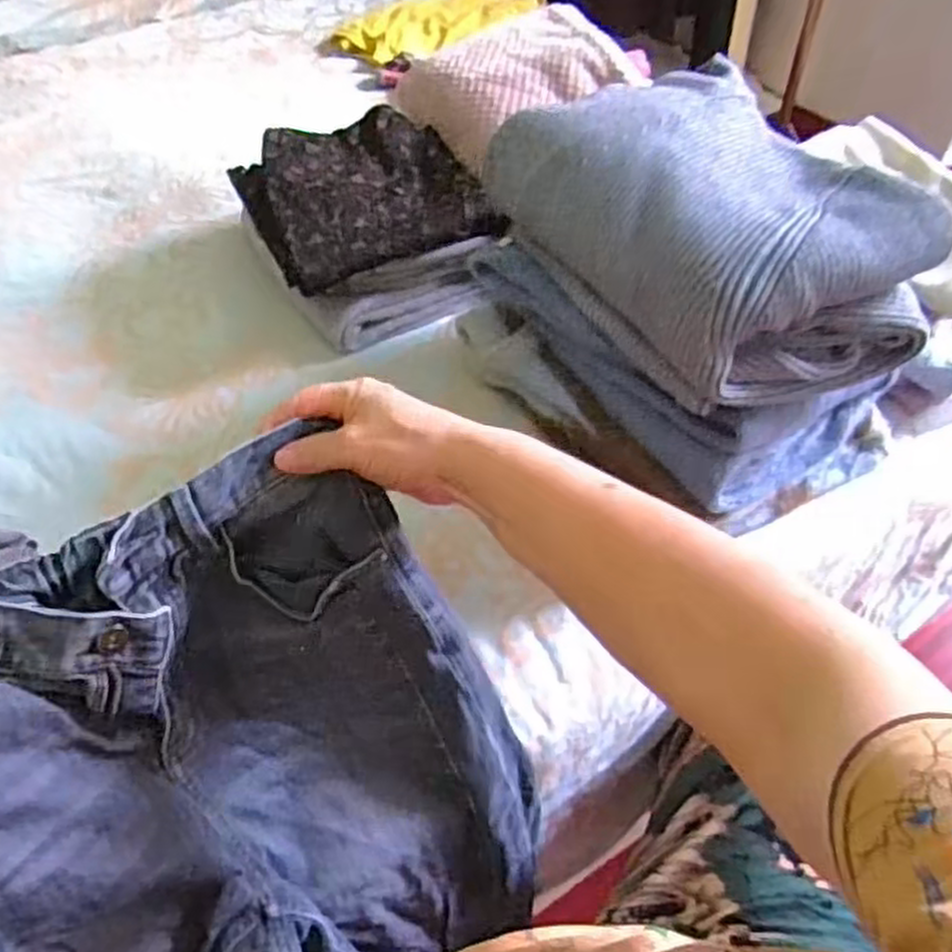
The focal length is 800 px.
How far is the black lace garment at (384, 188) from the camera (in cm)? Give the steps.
Edge pixels: (256, 230), (464, 165)
Physical size ~ 23.9 cm
Size in pixels = sqrt((464 - 256)**2 + (230 - 165)**2) = 218 px
Distance from the camera = focal length * physical size / size in pixels = 800 * 23.9 / 218 = 87.7 cm
